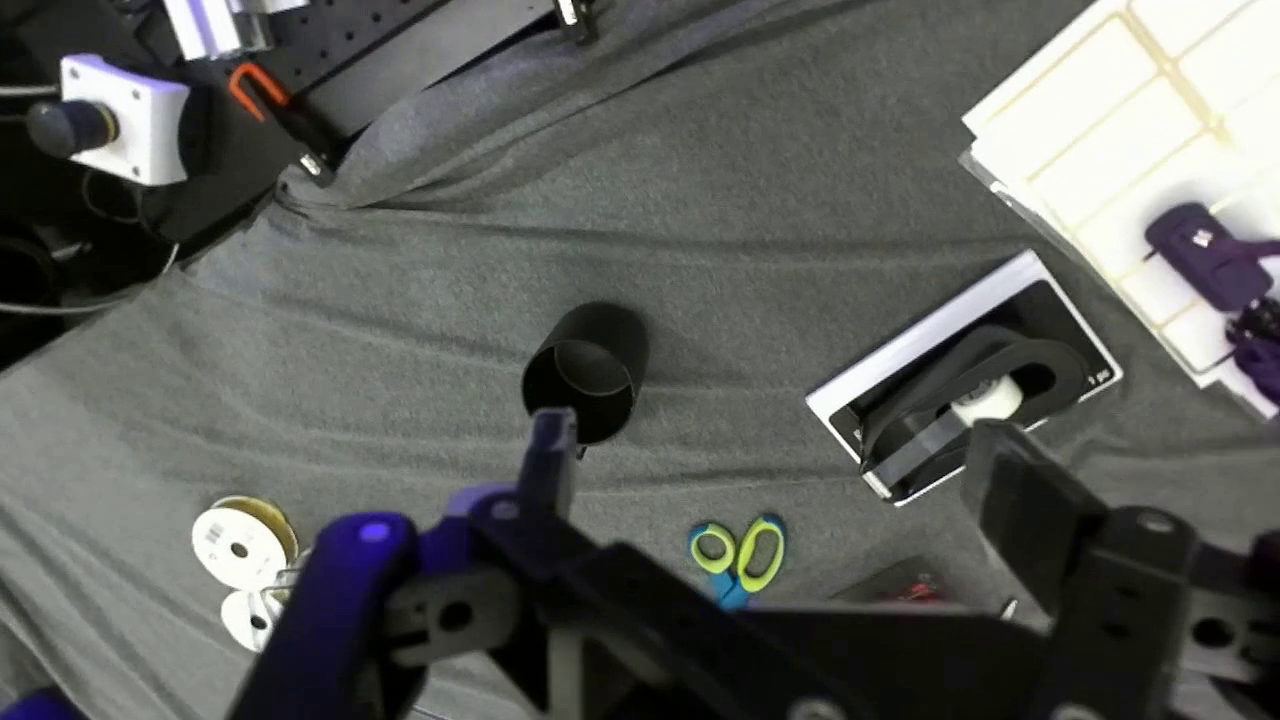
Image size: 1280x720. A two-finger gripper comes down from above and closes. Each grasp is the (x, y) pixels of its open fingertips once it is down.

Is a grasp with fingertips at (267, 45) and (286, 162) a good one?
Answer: No

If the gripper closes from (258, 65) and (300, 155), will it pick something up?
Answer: No

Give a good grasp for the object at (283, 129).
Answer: [[258, 126], [298, 93]]

